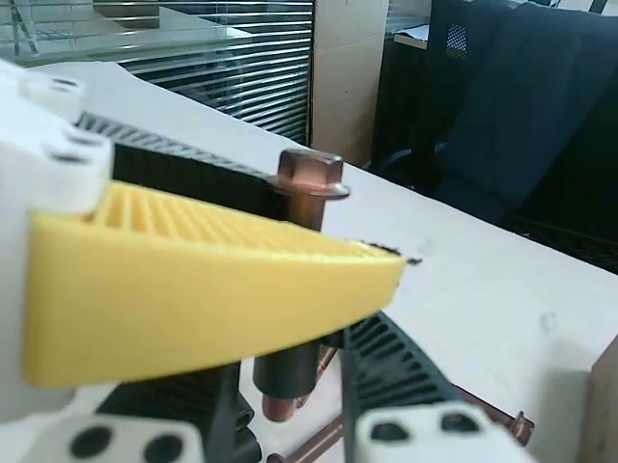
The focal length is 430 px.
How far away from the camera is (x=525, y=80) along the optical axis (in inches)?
17.85

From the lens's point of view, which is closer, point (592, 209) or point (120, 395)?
point (120, 395)

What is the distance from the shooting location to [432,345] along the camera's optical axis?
0.309 m

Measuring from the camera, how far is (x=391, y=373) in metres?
0.093

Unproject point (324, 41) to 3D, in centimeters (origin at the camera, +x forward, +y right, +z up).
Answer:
(110.7, 1.8, 48.2)

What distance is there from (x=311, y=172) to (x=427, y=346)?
0.234m

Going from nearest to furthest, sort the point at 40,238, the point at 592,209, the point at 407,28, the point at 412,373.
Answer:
the point at 40,238 < the point at 412,373 < the point at 592,209 < the point at 407,28

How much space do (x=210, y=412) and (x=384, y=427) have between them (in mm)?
33

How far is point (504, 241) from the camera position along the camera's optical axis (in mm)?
451

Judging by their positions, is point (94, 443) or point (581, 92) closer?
point (94, 443)

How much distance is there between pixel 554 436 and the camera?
0.261 m

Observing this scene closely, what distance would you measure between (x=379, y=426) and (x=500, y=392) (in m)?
0.243

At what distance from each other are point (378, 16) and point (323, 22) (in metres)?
0.220

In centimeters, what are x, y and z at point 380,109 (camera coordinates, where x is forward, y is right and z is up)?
(141.7, 20.6, 39.8)

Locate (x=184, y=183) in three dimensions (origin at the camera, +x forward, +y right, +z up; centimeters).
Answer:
(10.7, -3.3, 1.2)

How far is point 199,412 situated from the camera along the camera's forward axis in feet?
0.273

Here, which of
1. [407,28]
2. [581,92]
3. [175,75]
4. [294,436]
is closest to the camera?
[294,436]

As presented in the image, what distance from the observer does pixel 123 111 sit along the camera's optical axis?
23.43 inches

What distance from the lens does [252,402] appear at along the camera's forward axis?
249mm

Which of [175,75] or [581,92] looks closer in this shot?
[581,92]

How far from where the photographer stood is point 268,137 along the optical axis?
59.5cm

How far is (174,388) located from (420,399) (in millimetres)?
49

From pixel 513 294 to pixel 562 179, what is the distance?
260mm
